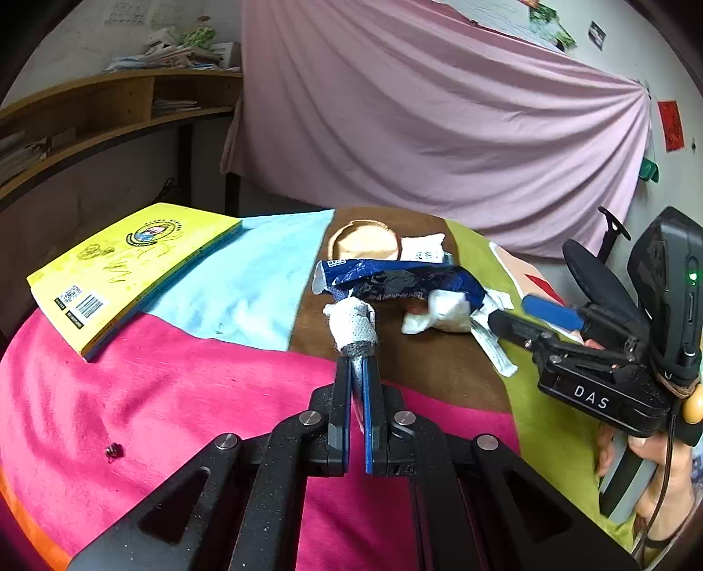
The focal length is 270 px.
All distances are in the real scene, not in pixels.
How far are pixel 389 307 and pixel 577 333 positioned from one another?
26.6cm

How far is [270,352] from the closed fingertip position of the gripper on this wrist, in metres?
0.05

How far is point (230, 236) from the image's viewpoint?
0.805 ft

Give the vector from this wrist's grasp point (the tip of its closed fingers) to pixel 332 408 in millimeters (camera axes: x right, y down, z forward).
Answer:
(-6, 1, -49)

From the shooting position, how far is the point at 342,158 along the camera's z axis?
909 mm

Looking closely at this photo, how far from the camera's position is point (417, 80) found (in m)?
0.71

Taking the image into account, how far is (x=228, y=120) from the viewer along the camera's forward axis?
2.829ft

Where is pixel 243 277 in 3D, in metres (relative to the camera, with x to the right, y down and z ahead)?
(-0.084, -0.015, 0.197)

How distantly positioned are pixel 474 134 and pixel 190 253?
3.385 ft

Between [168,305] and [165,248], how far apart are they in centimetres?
7.2

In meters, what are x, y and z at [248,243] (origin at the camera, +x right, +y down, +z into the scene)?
(-0.098, -0.049, 0.237)

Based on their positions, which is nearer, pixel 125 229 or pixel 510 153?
pixel 125 229

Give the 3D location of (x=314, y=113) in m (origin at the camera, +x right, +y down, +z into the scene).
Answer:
(-0.136, -0.649, 0.797)

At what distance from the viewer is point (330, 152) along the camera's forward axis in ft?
2.93

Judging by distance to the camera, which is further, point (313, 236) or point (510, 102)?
point (510, 102)

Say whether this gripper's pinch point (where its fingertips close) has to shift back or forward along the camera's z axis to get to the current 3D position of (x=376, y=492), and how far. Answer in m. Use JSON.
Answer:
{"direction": "back", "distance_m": 0.029}

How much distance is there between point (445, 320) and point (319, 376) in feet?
0.30

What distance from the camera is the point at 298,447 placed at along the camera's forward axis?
6.2 cm

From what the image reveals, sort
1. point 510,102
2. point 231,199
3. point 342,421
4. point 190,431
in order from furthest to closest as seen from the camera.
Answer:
point 231,199 > point 510,102 > point 190,431 > point 342,421

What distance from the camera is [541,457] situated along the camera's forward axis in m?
0.12

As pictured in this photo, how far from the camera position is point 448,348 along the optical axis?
0.587 feet

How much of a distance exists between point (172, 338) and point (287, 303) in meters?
0.08

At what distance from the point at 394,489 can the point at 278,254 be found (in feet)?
0.64

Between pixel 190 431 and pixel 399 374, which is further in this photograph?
pixel 399 374

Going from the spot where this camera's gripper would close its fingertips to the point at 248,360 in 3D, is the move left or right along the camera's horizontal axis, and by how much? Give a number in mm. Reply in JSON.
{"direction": "left", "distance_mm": 56}

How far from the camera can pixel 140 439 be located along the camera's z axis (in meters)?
0.09

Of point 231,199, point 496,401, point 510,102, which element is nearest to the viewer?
point 496,401
